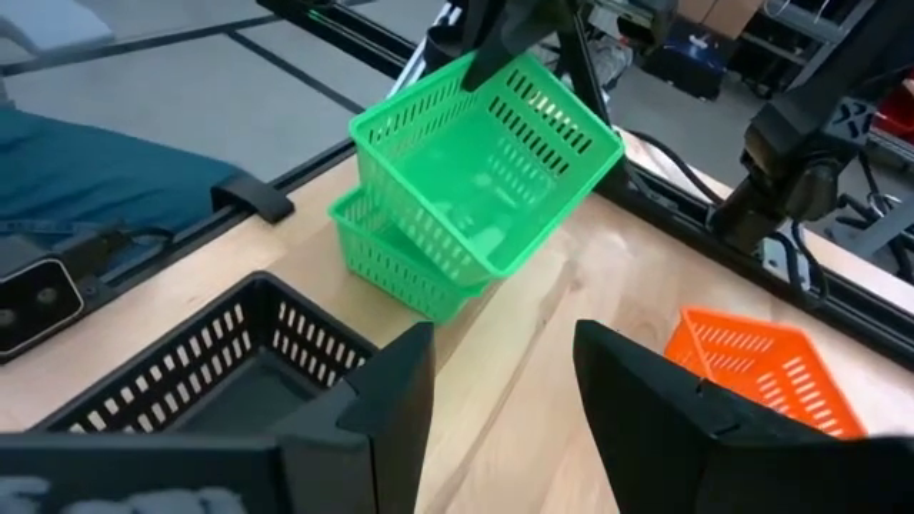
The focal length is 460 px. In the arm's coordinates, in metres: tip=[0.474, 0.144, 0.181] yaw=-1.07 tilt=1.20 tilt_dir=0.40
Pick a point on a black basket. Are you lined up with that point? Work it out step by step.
Black basket: pixel (223, 413)
Spot straight below the gripper: below the picture
Gap right in the picture ≈ -0.098 m
Gap up in the picture ≈ 0.060 m
Picture right, in the arm's axes = (cos(yaw), sin(yaw)) = (cos(-1.07), sin(-1.07)) = (0.480, -0.877)
Picture up, in the arm's axes = (-sin(yaw), cos(yaw)) = (0.877, 0.480)
Move = gap right · picture right + gap up · picture up = -0.098 · (0.480, -0.877) + 0.060 · (0.877, 0.480) = (0.006, 0.115) m
New position = tip + move = (0.474, 0.144) + (0.006, 0.115) = (0.480, 0.259) m
Distance to move = √(0.006² + 0.115²) = 0.115 m
Lined up (within 0.02 m)? 0.115 ≥ 0.02, so no
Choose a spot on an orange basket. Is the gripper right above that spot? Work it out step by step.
Orange basket: pixel (750, 354)
Spot straight below the gripper: below the picture
Gap right in the picture ≈ 0.262 m
Gap up in the picture ≈ 0.147 m
Picture right, in the arm's axes = (cos(yaw), sin(yaw)) = (cos(-1.07), sin(-1.07)) = (0.480, -0.877)
Picture up, in the arm's axes = (-sin(yaw), cos(yaw)) = (0.877, 0.480)
Move = gap right · picture right + gap up · picture up = 0.262 · (0.480, -0.877) + 0.147 · (0.877, 0.480) = (0.255, -0.159) m
New position = tip + move = (0.474, 0.144) + (0.255, -0.159) = (0.729, -0.015) m
Distance to move = √(0.255² + (-0.159)²) = 0.301 m
Lined up (within 0.02 m)? 0.301 ≥ 0.02, so no
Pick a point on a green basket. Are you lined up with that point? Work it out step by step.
Green basket: pixel (389, 261)
Spot straight below the gripper: below the picture
Gap right in the picture ≈ -0.025 m
Gap up in the picture ≈ 0.152 m
Picture right, in the arm's axes = (cos(yaw), sin(yaw)) = (cos(-1.07), sin(-1.07)) = (0.480, -0.877)
Picture up, in the arm's axes = (-sin(yaw), cos(yaw)) = (0.877, 0.480)
Move = gap right · picture right + gap up · picture up = -0.025 · (0.480, -0.877) + 0.152 · (0.877, 0.480) = (0.121, 0.095) m
New position = tip + move = (0.474, 0.144) + (0.121, 0.095) = (0.595, 0.239) m
Distance to move = √(0.121² + 0.095²) = 0.154 m
Lined up (within 0.02 m)? 0.154 ≥ 0.02, so no
